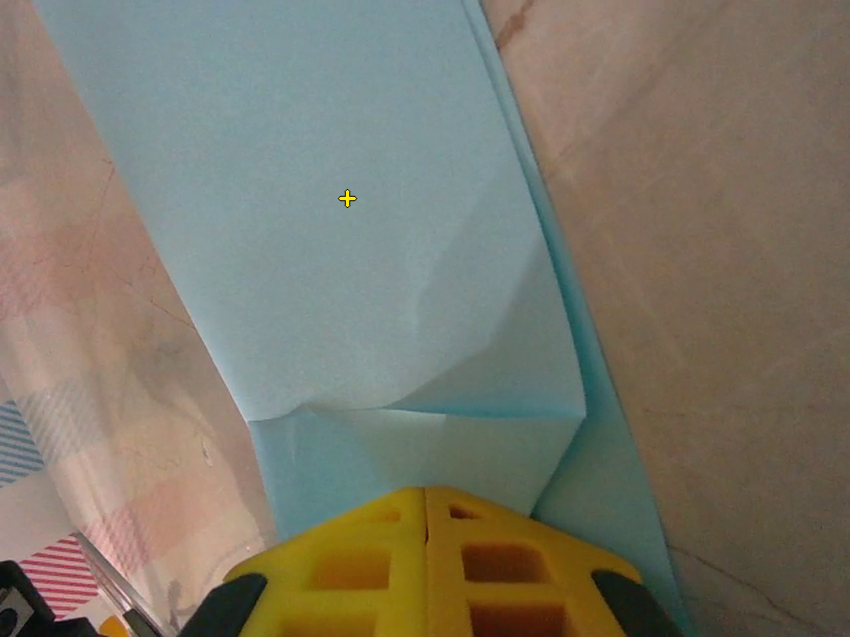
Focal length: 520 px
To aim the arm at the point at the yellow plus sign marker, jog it 1.2 cm to the left and 5.4 cm up.
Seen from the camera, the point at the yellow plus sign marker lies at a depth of 8.0 cm.
